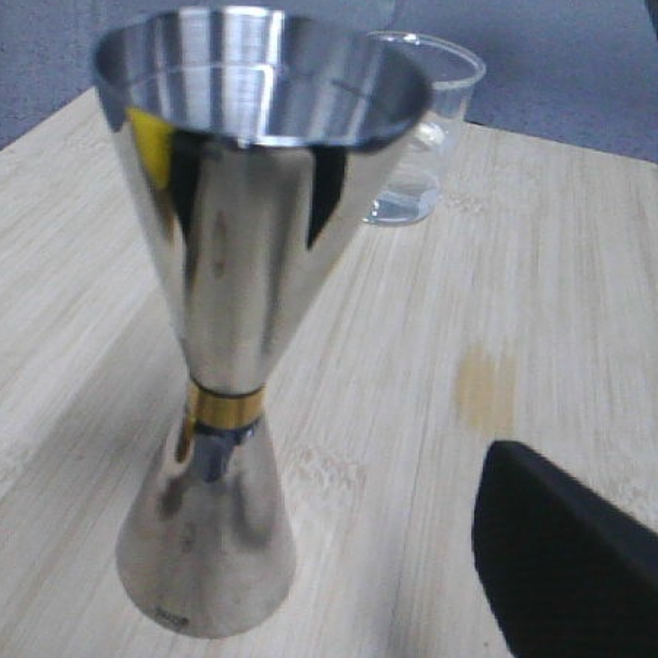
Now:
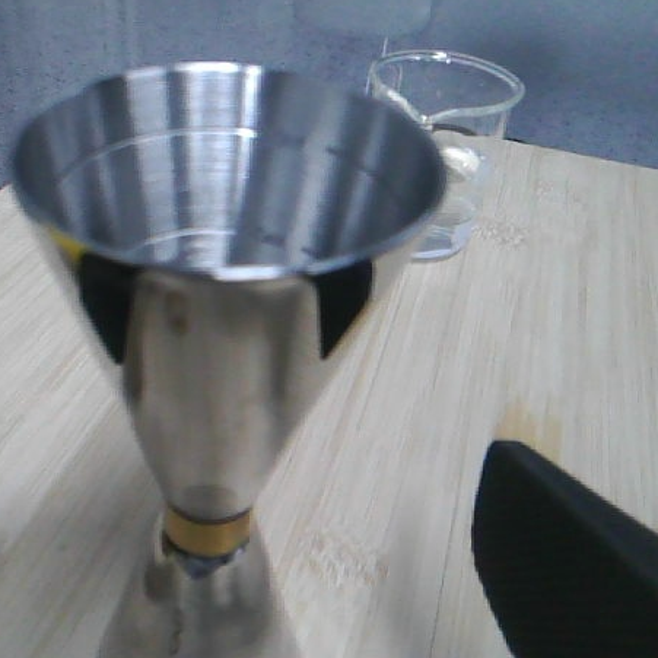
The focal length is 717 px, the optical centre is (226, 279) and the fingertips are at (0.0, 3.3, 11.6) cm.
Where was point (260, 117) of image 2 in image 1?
[281, 55]
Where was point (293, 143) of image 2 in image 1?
[306, 77]
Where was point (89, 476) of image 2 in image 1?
[100, 399]
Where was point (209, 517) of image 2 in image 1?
[229, 391]
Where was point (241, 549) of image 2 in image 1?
[252, 429]
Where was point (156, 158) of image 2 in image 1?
[199, 85]
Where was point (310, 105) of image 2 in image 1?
[321, 45]
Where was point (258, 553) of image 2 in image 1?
[265, 437]
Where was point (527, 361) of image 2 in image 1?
[486, 310]
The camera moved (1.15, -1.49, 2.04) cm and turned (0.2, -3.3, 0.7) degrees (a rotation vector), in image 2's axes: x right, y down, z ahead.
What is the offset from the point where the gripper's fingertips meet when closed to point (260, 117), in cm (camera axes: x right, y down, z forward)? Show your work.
In image 1: (281, 55)
Lens distortion: small
Without the rotation = (281, 55) rotated by (-0.2, 3.3, -0.7) degrees = (320, 55)
Disparity in y = 55 - 117 = -62 px
Pixels from centre = 55 - 279 = -224 px
Depth = (focal length · move down - pixels from centre · move ahead) / disparity = (717 · (-1.49) - (-224) · 2.04) / (-62) = (-1068.33 - (-456.96)) / (-62) = -611.37 / (-62) = 9.9 cm
Right of the camera = (x - centre x) · depth / focal length = (260 - 226) · 9.9 / 717 = 0.5 cm
Down from the camera = (y - centre y) · depth / focal length = (117 - 279) · 9.9 / 717 = -2.2 cm
From the fingertips = (right, down, depth) - fingertips = (0.5, -2.2, 9.9) - (0.0, 3.3, 11.6) = (0.5, -5.5, -1.7) cm
Between the fingers? no
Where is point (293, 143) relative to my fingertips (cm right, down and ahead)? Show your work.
In image 1: (306, 77)
Lens distortion: small
Without the rotation = (306, 77) rotated by (-0.2, 3.3, -0.7) degrees = (346, 77)
Disparity in y = 77 - 143 = -66 px
Pixels from centre = 77 - 279 = -202 px
Depth = (focal length · move down - pixels from centre · move ahead) / disparity = (717 · (-1.49) - (-202) · 2.04) / (-66) = (-1068.33 - (-412.08)) / (-66) = -656.25 / (-66) = 9.9 cm
Right of the camera = (x - centre x) · depth / focal length = (293 - 226) · 9.9 / 717 = 0.9 cm
Down from the camera = (y - centre y) · depth / focal length = (143 - 279) · 9.9 / 717 = -1.9 cm
From the fingertips = (right, down, depth) - fingertips = (0.9, -1.9, 9.9) - (0.0, 3.3, 11.6) = (0.9, -5.2, -1.7) cm
Between the fingers? no
